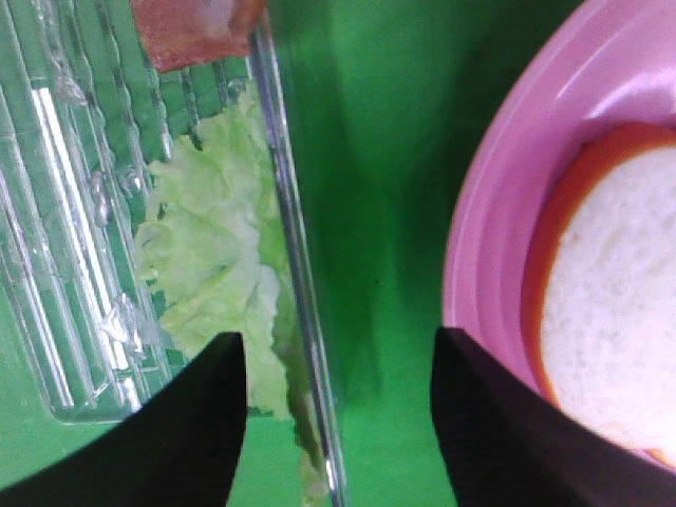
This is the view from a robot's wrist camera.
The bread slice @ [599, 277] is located 3.0 inches from the end effector's fingertips.
